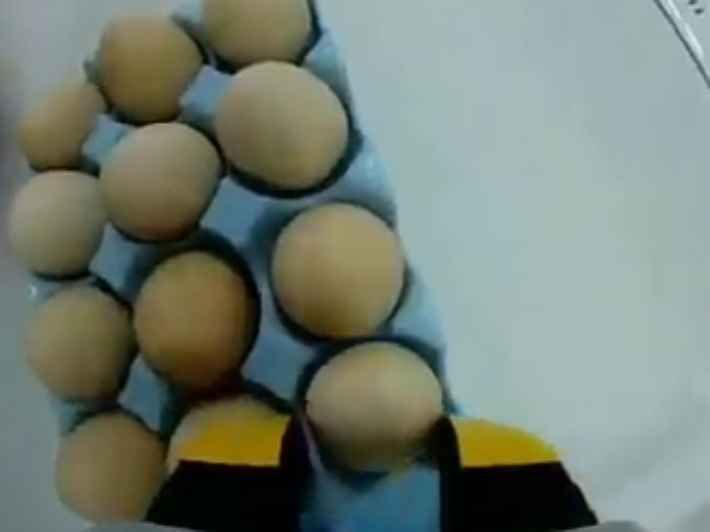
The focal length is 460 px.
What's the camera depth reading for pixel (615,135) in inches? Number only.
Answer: 6.0
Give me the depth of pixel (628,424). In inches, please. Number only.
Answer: 5.6
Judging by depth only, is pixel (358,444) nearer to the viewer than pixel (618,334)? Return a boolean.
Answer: true
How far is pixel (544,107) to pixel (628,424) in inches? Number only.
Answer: 5.0
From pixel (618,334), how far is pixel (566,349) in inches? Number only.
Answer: 0.8
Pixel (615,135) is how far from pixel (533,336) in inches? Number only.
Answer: 3.3
